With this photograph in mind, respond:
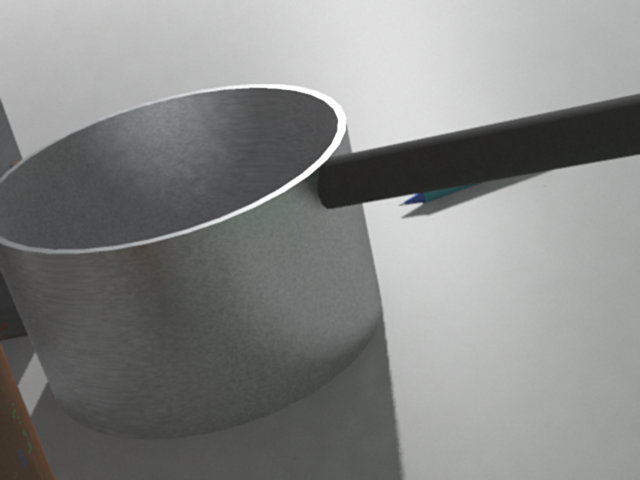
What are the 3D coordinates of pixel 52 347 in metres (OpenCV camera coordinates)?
(-0.116, 0.047, 0.525)

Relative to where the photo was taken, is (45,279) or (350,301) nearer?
(45,279)

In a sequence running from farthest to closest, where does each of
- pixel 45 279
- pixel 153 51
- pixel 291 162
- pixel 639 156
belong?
1. pixel 153 51
2. pixel 639 156
3. pixel 291 162
4. pixel 45 279

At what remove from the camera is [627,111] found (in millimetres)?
429

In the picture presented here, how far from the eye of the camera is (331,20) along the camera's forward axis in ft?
3.314

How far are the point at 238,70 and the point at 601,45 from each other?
28.4cm

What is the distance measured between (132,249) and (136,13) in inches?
29.11

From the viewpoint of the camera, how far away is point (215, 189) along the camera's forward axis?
64.5cm

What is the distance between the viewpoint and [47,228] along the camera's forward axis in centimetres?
60.3

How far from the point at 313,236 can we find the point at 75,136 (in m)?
0.167

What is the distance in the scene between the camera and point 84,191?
2.036ft

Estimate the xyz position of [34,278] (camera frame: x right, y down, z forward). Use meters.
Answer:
(-0.118, 0.016, 0.501)

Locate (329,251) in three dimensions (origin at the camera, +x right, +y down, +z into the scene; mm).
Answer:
(4, 5, 518)

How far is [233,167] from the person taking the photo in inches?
25.12

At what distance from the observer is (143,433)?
524mm

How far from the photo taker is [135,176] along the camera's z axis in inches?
24.98

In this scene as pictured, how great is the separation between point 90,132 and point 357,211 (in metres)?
0.157

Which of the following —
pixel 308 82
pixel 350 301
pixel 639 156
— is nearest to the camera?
pixel 350 301

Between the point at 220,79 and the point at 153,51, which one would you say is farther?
the point at 153,51

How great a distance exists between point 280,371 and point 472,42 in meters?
0.438

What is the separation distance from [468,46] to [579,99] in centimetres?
15.0

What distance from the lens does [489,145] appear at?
460mm

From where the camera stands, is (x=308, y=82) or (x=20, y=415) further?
(x=308, y=82)
